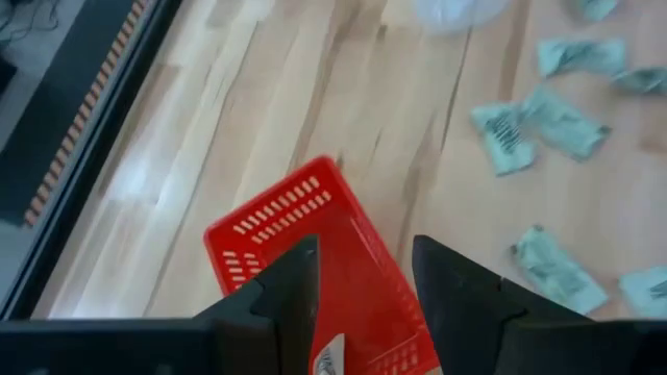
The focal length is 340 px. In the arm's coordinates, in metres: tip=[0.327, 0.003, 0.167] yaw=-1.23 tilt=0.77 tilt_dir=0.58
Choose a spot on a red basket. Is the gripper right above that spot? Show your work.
Red basket: pixel (309, 204)
Where the gripper would land: (397, 296)
Error right in the picture: about -0.066 m
Error up in the picture: about 0.072 m
Picture right, in the arm's axes = (cos(yaw), sin(yaw)) = (cos(-1.23), sin(-1.23)) = (0.334, -0.942)
Picture up, in the arm's axes = (-sin(yaw), cos(yaw)) = (0.942, 0.334)
Move = error right * picture right + error up * picture up = -0.066 * (0.334, -0.942) + 0.072 * (0.942, 0.334) = (0.046, 0.086) m
Target = tip + move = (0.327, 0.003) + (0.046, 0.086) = (0.373, 0.089) m
Length of the move = sqrt(0.046^2 + 0.086^2) = 0.098 m
Lined up (within 0.02 m)? 0.098 >= 0.02, so no
